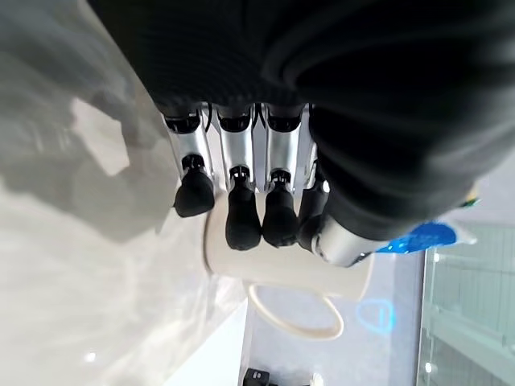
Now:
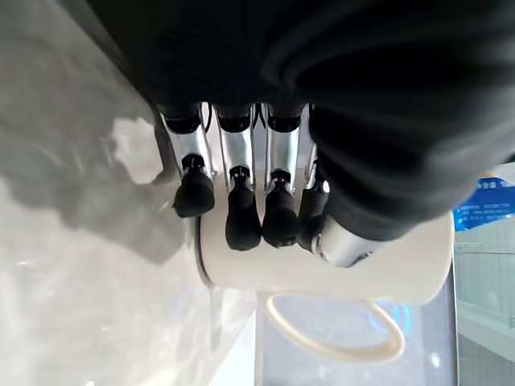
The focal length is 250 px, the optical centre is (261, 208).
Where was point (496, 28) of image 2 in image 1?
on the gripper
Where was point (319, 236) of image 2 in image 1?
on the gripper
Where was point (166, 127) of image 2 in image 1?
on the gripper
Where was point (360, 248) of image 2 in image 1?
on the gripper
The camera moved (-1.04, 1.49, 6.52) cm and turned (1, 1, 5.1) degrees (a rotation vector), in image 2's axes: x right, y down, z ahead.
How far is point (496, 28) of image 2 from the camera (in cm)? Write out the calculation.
Same point in image 1: it moves with the camera, so can't triangulate
Depth ≈ 3.5 cm
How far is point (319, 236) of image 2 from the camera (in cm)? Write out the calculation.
Same point in image 1: it moves with the camera, so can't triangulate
Depth ≈ 10.6 cm
